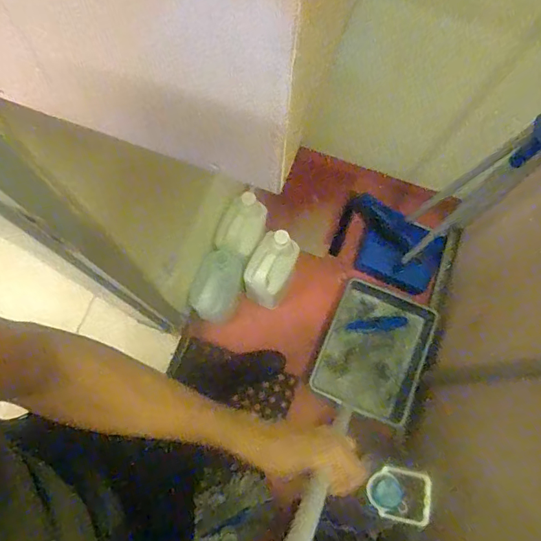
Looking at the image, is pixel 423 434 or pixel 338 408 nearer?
pixel 423 434

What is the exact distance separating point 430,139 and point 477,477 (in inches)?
39.58

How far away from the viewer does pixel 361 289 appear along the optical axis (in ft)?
5.11

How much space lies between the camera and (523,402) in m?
1.22

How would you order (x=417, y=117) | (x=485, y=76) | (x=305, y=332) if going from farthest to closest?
(x=305, y=332) → (x=417, y=117) → (x=485, y=76)

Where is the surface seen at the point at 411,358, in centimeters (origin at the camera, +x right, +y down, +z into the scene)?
(46.5, 29.0, 144.8)

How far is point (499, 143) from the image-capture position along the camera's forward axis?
131.5 centimetres

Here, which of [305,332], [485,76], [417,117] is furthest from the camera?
[305,332]

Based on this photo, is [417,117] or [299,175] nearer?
[417,117]

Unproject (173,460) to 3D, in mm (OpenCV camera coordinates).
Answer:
(-103, 201, 467)

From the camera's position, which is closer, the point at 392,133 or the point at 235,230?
the point at 235,230

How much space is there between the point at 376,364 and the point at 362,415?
0.577 feet

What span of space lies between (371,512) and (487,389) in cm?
48.8

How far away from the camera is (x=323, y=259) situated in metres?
1.65

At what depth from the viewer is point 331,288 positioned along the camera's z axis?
62.89 inches

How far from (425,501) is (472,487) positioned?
1.040ft

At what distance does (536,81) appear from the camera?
45.12 inches

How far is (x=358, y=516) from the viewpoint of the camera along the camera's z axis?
3.805 feet

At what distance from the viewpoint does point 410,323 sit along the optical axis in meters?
1.49

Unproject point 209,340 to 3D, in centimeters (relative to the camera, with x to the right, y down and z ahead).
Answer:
(-21.2, 24.6, 154.5)

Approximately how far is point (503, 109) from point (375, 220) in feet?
1.73

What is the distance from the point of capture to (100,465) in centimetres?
43.6

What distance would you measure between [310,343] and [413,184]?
0.67 m
